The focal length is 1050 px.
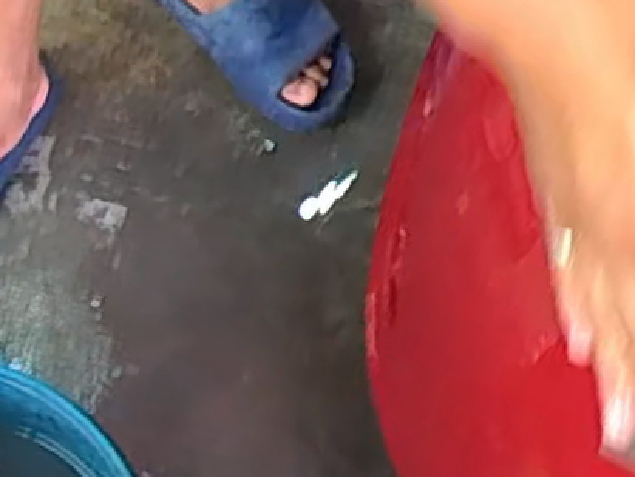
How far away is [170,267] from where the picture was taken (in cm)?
104.2

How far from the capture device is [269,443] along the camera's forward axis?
1.011 m

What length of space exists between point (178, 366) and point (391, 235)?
314mm

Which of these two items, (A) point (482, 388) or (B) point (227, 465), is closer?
(A) point (482, 388)

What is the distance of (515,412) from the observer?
25.69 inches

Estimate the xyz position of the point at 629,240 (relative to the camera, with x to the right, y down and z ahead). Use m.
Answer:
(0.104, 0.001, 0.367)

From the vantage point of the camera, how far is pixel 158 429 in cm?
98.3

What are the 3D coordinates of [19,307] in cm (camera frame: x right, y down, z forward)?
(-29.2, 6.7, 100.1)

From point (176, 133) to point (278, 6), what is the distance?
0.527 feet

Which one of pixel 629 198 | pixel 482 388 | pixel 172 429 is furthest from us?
pixel 172 429

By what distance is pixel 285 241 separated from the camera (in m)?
1.078

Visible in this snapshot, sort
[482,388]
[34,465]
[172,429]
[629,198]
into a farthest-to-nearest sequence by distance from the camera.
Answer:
[172,429], [34,465], [482,388], [629,198]

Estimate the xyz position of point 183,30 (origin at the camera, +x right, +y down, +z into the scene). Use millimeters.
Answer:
(-140, -216, 1100)

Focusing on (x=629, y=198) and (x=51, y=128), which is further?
(x=51, y=128)

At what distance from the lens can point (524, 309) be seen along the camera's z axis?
0.662 meters

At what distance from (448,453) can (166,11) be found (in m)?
0.638

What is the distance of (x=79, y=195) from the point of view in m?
1.042

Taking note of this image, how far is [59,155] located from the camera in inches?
41.39

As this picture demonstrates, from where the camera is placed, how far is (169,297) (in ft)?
3.386

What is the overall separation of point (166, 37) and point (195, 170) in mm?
146

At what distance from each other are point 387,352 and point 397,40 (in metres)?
0.530

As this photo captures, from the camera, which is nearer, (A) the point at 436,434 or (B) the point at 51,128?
(A) the point at 436,434

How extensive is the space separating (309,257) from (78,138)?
0.266 meters
